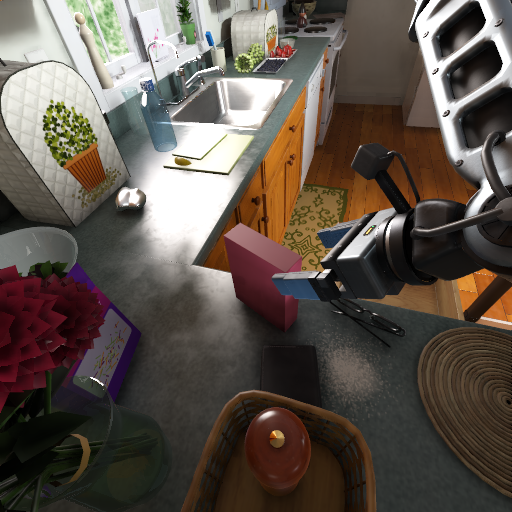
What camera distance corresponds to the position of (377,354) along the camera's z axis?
477 mm

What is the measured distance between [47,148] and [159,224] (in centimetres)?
30.1

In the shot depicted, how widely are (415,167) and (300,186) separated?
1.165 m

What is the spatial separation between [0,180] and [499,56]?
968mm

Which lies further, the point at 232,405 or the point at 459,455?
the point at 459,455

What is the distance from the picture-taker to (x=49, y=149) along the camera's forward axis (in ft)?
2.171

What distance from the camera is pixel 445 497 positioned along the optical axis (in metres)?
0.351

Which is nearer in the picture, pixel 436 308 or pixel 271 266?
pixel 271 266

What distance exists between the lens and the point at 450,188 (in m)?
2.262

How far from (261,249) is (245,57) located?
1640 mm

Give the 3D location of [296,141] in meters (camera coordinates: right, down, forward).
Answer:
(0.240, -0.679, 1.658)

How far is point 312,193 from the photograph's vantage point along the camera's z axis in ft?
7.641

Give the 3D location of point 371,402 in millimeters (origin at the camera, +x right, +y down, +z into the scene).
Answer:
(177, 224, 428)

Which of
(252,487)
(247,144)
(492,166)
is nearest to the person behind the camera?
(492,166)

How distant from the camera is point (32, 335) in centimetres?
13.6

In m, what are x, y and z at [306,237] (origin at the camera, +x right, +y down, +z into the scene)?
(0.357, -0.131, 1.979)

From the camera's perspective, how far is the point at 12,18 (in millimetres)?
757

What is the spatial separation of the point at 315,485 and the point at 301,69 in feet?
6.183

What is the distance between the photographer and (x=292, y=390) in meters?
0.431

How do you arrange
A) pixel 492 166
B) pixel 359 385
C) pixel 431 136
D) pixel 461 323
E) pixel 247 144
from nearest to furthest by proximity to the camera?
pixel 492 166, pixel 359 385, pixel 461 323, pixel 247 144, pixel 431 136

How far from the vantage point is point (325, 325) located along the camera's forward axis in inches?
20.48

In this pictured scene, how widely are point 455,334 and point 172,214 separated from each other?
2.283ft

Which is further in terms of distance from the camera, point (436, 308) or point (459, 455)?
point (436, 308)
